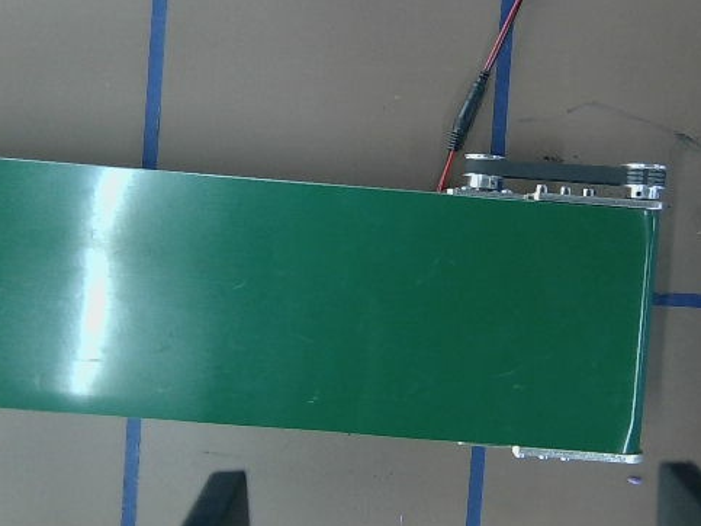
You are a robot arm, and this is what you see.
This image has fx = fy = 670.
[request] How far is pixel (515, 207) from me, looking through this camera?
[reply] 40.0 centimetres or so.
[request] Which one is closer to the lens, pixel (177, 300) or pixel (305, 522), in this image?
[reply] Pixel (177, 300), by the look of it.
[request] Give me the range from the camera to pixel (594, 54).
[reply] Looks like 45.6 centimetres.
